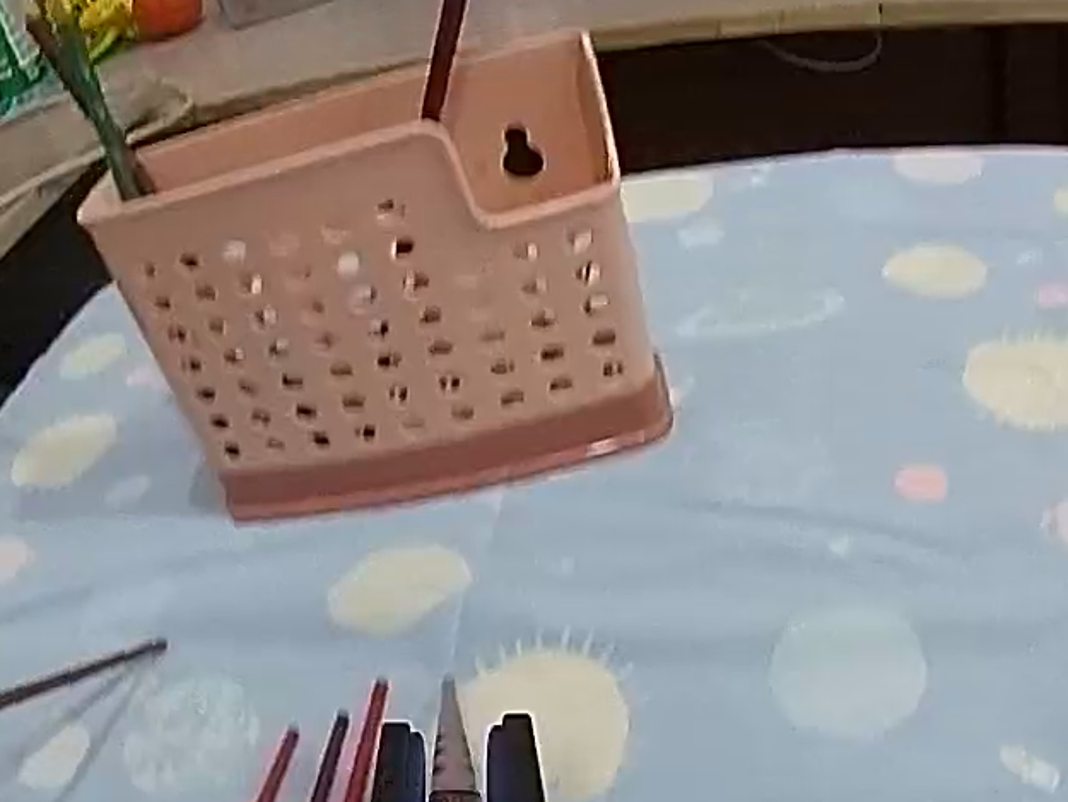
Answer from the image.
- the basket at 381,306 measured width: 181 mm
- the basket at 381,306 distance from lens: 364 mm
